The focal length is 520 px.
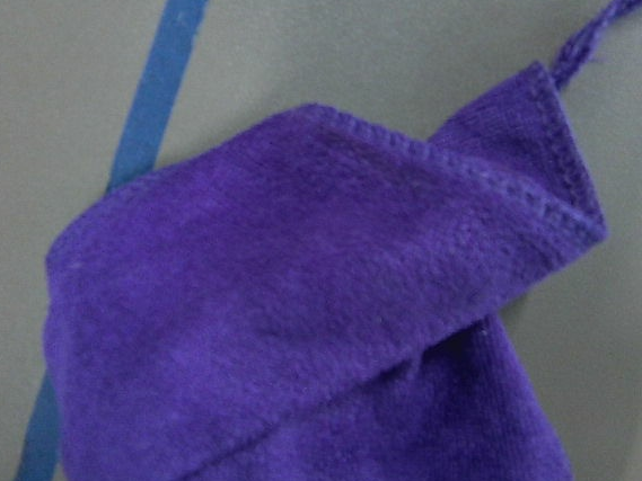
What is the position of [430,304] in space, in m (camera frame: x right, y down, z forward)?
(0.026, 0.015, 0.125)

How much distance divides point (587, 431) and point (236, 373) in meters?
0.104

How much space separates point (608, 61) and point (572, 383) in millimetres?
91

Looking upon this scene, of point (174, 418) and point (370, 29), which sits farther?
point (370, 29)

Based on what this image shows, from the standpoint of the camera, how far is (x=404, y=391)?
0.138 meters

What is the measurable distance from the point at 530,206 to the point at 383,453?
0.074 meters

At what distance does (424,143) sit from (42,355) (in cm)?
11.2

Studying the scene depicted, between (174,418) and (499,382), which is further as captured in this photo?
(499,382)

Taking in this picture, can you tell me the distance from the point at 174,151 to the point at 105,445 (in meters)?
0.073

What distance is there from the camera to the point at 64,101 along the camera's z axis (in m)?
0.132

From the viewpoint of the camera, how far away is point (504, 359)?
0.458 feet

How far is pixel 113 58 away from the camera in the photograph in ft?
0.435

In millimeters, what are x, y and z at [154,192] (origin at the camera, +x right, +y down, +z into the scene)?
(-43, -12, 134)

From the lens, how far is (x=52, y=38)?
13.1 centimetres

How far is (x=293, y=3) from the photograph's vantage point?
0.136m

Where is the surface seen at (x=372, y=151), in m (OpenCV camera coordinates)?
(0.013, -0.023, 0.133)

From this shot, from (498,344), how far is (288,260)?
2.41 inches

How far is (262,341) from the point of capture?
0.121 meters

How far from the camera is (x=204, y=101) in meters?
0.135

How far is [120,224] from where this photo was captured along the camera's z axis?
0.132 m
